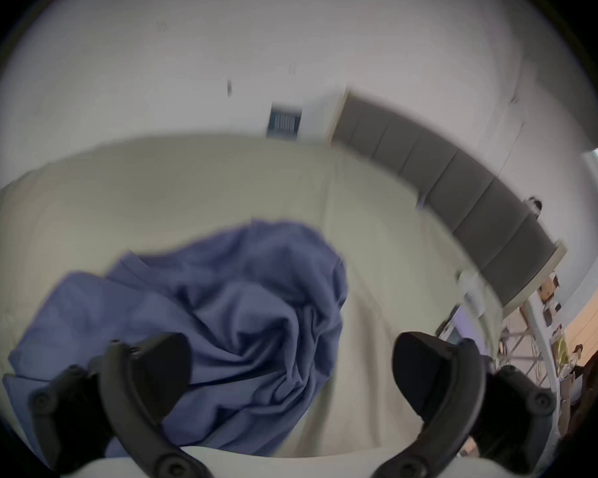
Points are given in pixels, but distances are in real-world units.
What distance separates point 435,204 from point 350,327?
23.48 inches

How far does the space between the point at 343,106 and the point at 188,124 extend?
0.86m

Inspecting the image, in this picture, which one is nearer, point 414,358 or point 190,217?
point 414,358

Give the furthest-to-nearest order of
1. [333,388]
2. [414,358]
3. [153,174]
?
[153,174], [333,388], [414,358]

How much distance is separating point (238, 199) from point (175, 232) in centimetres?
23.0

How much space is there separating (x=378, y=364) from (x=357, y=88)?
4.382ft

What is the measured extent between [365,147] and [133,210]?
3.155ft

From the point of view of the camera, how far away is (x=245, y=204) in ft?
1.66

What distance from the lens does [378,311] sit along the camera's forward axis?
31.9cm

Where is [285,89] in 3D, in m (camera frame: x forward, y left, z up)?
(0.763, 0.059, 0.763)

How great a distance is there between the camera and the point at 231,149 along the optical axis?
0.83 m

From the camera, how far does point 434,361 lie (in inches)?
1.85

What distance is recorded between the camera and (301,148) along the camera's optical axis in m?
1.00

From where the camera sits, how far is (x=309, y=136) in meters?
1.00

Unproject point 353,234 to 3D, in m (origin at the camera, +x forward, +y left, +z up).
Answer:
(0.530, -0.158, 0.015)

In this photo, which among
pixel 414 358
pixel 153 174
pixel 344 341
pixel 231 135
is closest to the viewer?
pixel 414 358

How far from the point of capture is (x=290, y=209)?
0.55m

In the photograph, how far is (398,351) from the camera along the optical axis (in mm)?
71

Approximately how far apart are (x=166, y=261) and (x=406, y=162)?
0.86 meters

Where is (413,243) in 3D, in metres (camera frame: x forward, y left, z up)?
(0.586, -0.403, -0.015)

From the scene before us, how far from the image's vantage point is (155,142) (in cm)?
59.9

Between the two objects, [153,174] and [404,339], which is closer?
[404,339]

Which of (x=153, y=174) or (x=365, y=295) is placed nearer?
(x=365, y=295)
